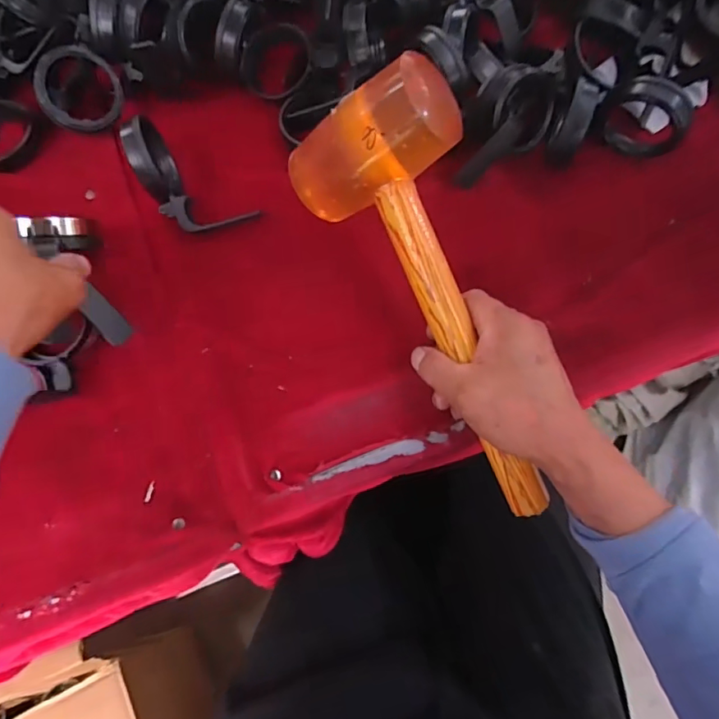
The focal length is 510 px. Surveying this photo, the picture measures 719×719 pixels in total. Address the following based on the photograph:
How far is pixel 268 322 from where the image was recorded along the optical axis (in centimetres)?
42.3

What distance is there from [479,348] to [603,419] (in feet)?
2.31

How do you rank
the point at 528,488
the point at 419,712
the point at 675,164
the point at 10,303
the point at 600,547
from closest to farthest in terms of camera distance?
1. the point at 10,303
2. the point at 600,547
3. the point at 528,488
4. the point at 419,712
5. the point at 675,164

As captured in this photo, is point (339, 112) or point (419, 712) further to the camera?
point (419, 712)

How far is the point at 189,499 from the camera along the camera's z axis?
15.13 inches

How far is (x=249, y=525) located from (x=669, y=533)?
275mm

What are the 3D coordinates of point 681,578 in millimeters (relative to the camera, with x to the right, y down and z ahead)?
(179, 122, 282)

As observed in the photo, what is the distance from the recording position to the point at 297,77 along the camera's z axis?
0.49 meters

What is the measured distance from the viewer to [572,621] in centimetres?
41.1

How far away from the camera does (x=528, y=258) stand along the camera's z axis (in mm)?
455

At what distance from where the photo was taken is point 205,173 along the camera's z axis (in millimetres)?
489

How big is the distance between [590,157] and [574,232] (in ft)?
0.27

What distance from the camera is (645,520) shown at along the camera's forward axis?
0.30 m

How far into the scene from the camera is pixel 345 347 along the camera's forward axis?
412 millimetres

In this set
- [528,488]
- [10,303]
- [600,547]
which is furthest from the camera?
[528,488]

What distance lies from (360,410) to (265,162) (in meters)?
0.26

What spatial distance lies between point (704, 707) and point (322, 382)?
0.31 meters

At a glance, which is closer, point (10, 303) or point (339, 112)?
point (10, 303)

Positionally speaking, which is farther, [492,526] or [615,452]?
[492,526]

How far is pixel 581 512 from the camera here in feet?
1.06

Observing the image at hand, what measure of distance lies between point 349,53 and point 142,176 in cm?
21.7

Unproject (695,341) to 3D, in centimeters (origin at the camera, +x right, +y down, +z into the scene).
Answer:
(29.7, -1.6, 44.8)

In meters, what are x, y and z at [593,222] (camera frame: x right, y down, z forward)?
(0.209, -0.122, 0.451)
